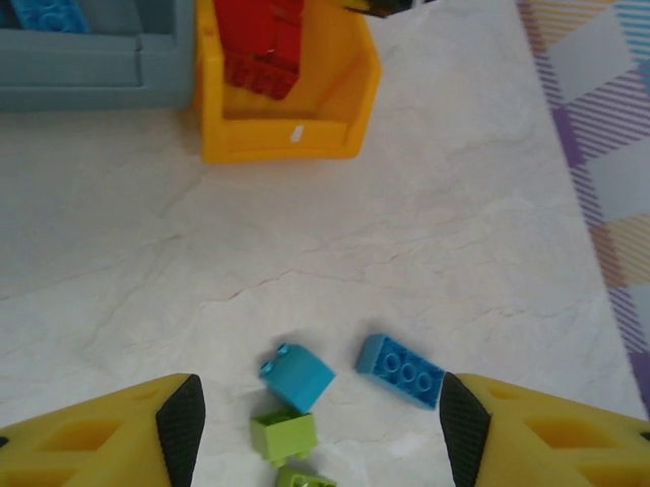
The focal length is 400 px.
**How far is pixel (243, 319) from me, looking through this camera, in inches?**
10.6in

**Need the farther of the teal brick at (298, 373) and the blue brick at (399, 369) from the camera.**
The blue brick

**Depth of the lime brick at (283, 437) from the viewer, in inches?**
9.1in

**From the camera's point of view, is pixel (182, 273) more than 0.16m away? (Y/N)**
Y

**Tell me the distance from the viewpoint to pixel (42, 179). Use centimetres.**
23.3cm

